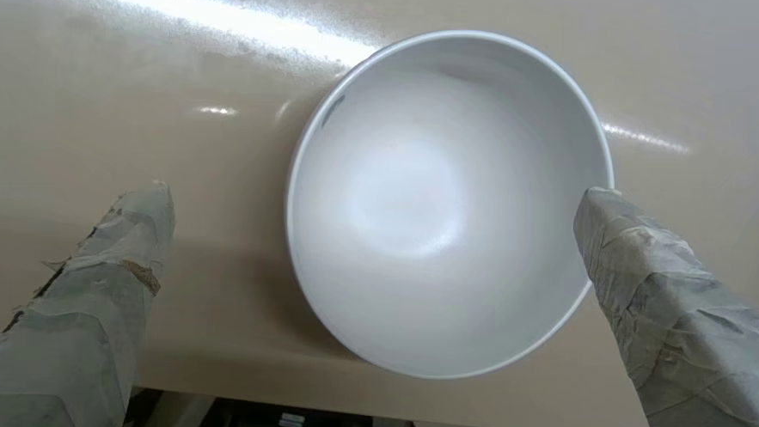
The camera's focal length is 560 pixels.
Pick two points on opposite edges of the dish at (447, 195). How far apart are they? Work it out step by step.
Physical span ≈ 10.9 cm
Opposite edges: (405, 375), (486, 32)
Span in pixels = √((486 - 405)² + (375 - 32)²) = 352 px
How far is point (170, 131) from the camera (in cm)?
21.3
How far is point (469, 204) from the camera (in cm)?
22.4
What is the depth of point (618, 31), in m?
0.24
